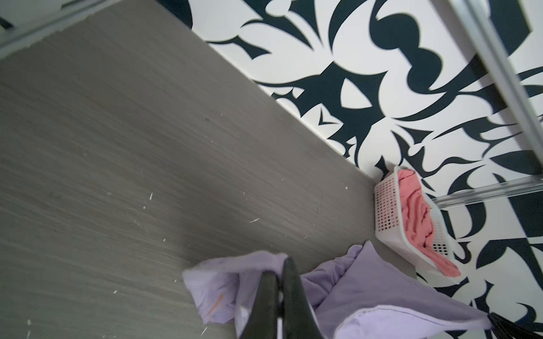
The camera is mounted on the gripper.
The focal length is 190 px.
<question>Between the spot at pixel (x=350, y=81) and the spot at pixel (x=308, y=314), which is nearer the lens?
A: the spot at pixel (x=350, y=81) B: the spot at pixel (x=308, y=314)</question>
<answer>B</answer>
<question>Compare the depth of the spot at pixel (x=83, y=310) and the spot at pixel (x=207, y=133); which is closer to the camera?
A: the spot at pixel (x=83, y=310) B: the spot at pixel (x=207, y=133)</question>
<answer>A</answer>
<question>Depth to the spot at pixel (x=366, y=61), please.
A: 48 centimetres B: 29 centimetres</question>
<answer>A</answer>
<question>If I drew a straight line from the spot at pixel (x=61, y=205) to the spot at pixel (x=366, y=61), how long would it be?
A: 62 centimetres B: 90 centimetres C: 43 centimetres</question>
<answer>A</answer>
<question>Depth of the spot at pixel (x=141, y=161) from the viewer?
A: 31 centimetres B: 49 centimetres</question>
<answer>A</answer>
<question>What's the straight distance from the spot at pixel (x=141, y=161) over to the spot at pixel (x=350, y=81)?
A: 101 centimetres B: 72 centimetres C: 142 centimetres D: 51 centimetres</question>
<answer>D</answer>
<question>From the camera, how far is the spot at pixel (x=61, y=205)?
A: 12 centimetres B: 24 centimetres C: 50 centimetres D: 105 centimetres</question>
<answer>B</answer>
